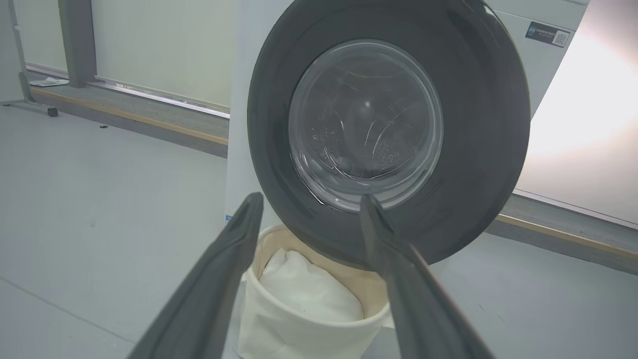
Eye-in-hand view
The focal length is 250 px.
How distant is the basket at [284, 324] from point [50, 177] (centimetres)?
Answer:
115.4
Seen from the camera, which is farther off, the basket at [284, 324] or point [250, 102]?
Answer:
point [250, 102]
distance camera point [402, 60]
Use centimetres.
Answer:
45.4
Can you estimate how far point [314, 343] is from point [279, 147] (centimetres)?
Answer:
38.8
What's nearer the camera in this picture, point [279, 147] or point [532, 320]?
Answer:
point [279, 147]
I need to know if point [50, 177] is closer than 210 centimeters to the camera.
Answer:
Yes.
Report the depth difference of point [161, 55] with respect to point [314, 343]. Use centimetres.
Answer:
108.6
